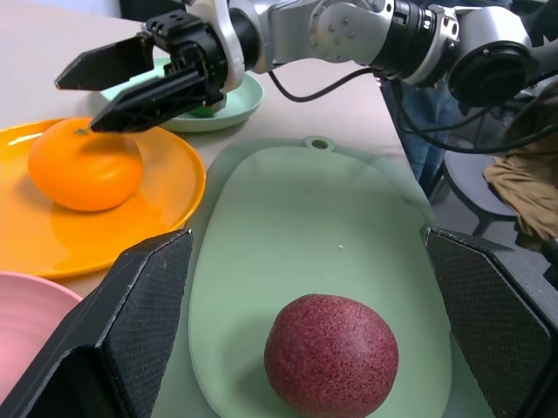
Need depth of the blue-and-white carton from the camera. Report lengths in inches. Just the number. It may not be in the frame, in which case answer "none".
none
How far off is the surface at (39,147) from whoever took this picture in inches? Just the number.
9.2
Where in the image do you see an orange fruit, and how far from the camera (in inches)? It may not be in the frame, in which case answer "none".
(85,165), 9.2 in
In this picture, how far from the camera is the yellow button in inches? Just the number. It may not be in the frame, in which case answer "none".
none
